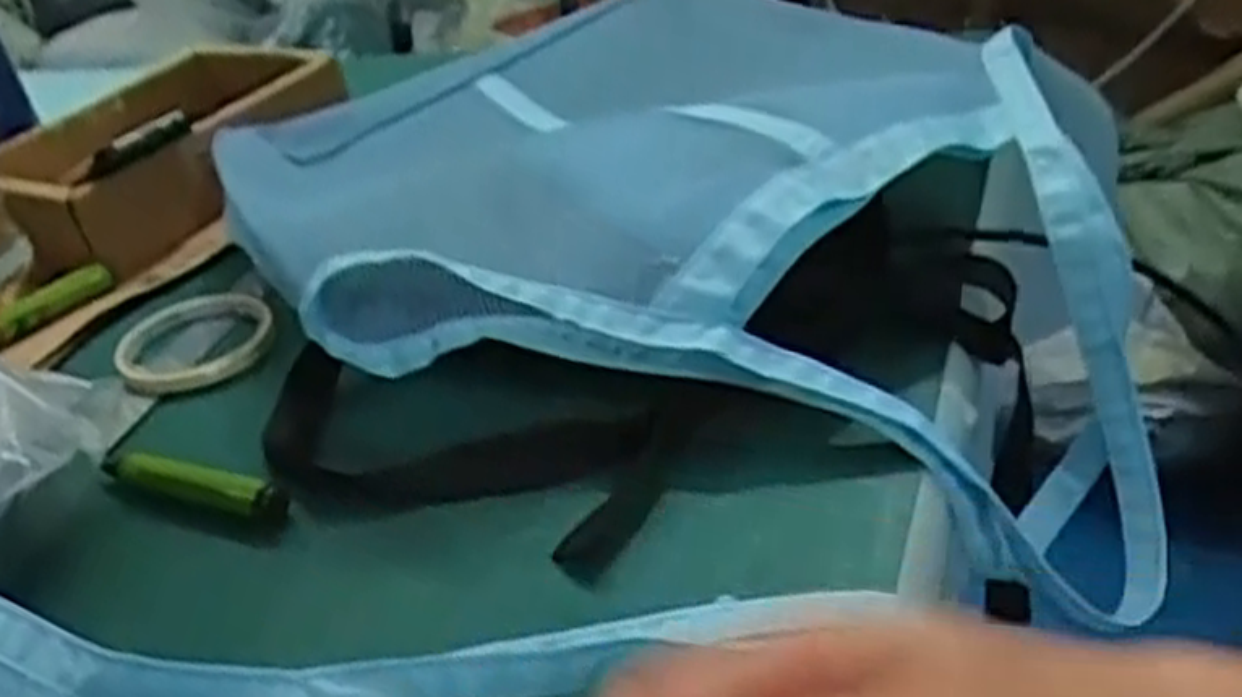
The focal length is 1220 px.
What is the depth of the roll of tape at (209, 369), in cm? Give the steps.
Opposite edges: (115, 369), (274, 315)
Real span ≈ 9.7 cm
Apparent span = √((274 − 115)² + (369 − 315)²) = 168 px
Distance = focal length × real span ÷ apparent span = 1220 × 9.7 ÷ 168 = 70.4 cm
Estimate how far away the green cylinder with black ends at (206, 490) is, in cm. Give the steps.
Opposite edges: (105, 461), (288, 507)
Real span ≈ 9.2 cm
Apparent span = √((288 − 105)² + (507 − 461)²) = 189 px
Distance = focal length × real span ÷ apparent span = 1220 × 9.2 ÷ 189 = 59.4 cm
